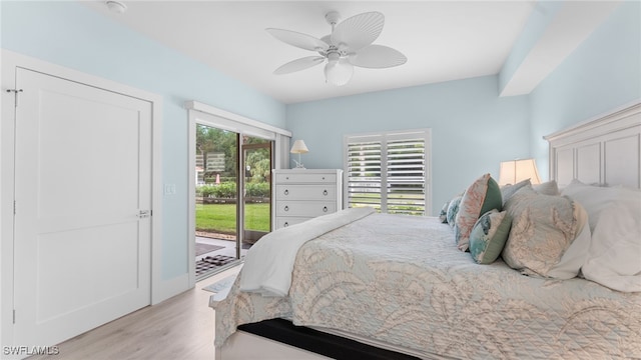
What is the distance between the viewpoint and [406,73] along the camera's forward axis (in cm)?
351

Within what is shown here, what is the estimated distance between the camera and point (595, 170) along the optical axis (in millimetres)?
1813

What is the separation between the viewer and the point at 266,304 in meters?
1.52

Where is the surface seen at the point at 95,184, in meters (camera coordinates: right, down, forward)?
(-1.83, 0.04, 2.24)

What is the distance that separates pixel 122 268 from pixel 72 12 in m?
2.08

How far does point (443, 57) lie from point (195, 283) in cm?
375

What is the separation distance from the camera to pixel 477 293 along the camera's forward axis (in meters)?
1.12

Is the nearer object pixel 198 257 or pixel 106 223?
pixel 106 223

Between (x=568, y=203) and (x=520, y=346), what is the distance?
627mm

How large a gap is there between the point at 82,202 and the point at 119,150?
51 cm

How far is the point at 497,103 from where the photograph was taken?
3.60 m

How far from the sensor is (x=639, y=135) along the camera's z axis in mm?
1401

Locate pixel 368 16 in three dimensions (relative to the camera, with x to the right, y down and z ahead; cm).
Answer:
(28, -96, 162)

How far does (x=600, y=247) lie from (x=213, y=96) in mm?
3567

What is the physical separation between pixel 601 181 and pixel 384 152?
2.63m

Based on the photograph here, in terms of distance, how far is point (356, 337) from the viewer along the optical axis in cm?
135

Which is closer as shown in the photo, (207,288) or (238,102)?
(207,288)

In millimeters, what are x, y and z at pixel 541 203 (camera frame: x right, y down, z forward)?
(996, 106, 1244)

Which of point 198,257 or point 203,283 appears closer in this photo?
point 203,283

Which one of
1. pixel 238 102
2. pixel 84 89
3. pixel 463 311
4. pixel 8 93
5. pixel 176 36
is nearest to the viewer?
pixel 463 311

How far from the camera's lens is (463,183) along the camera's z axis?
3789mm

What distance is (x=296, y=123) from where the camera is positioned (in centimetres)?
486

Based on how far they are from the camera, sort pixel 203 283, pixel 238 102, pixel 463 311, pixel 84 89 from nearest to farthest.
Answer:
1. pixel 463 311
2. pixel 84 89
3. pixel 203 283
4. pixel 238 102
